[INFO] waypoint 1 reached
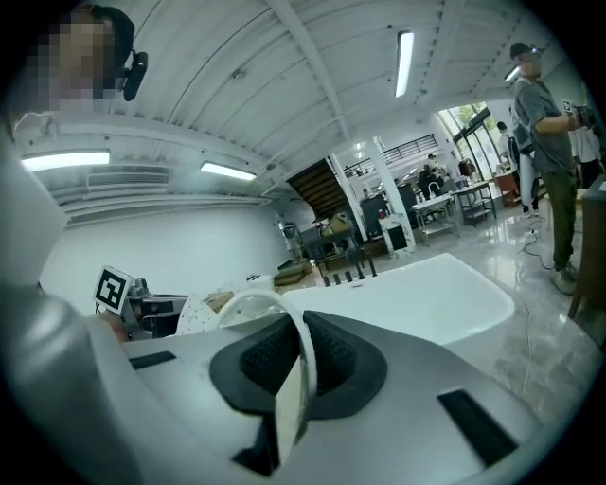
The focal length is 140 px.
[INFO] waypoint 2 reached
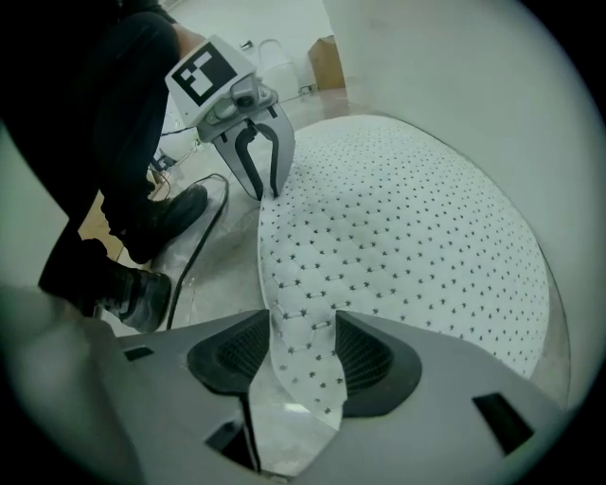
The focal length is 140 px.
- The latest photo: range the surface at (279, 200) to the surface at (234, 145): 0.3 feet
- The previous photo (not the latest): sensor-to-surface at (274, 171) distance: 12.1 feet
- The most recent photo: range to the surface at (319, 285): 0.4 feet
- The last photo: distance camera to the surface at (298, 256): 0.5 feet
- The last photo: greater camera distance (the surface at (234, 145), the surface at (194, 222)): the surface at (194, 222)
